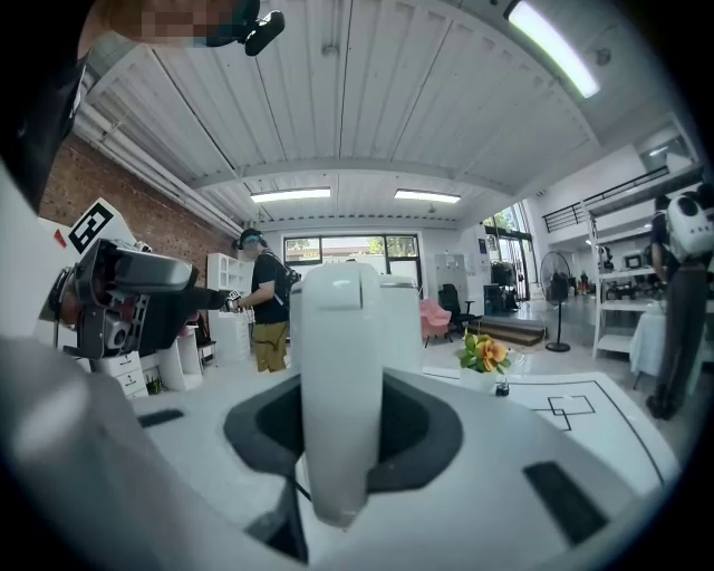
As the crow flies, the surface at (264, 213) to the surface at (489, 291) is 18.9ft.
The surface at (205, 280) has a depth from the camera of 8.2ft.
The 3D distance between the surface at (485, 197) and the surface at (463, 183) comes to 4.0ft.
For the surface at (489, 291) versus the surface at (485, 197), the deeper object is the surface at (489, 291).
Along the camera's viewing axis, the surface at (463, 183) is 7.1ft out.
By my estimate, the surface at (266, 213) is 10.8ft from the camera.
The scene depth at the surface at (407, 214) is 12.3ft.
